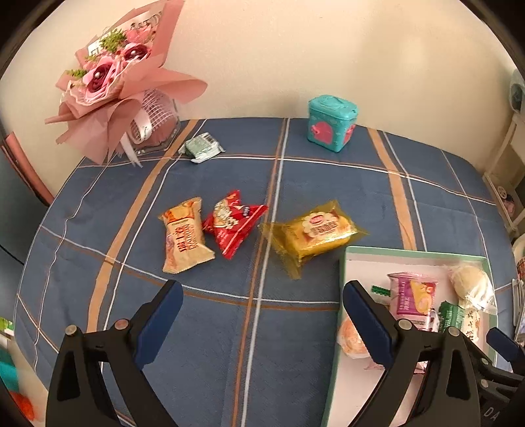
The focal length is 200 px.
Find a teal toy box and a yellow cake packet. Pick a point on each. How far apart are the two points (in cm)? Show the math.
Teal toy box: at (332, 114), depth ≈ 28.1 cm
Yellow cake packet: at (323, 229), depth ≈ 20.3 cm
Difference in the image plane ≈ 19.3 cm
Depth difference = 28.1 − 20.3 = 7.8 cm
Straight-line distance = √(difference in the image plane² + depth difference²) = √(19.3² + 7.8²) = 20.8 cm
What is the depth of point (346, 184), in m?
0.290
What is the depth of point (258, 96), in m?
0.382
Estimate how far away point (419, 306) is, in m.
0.130
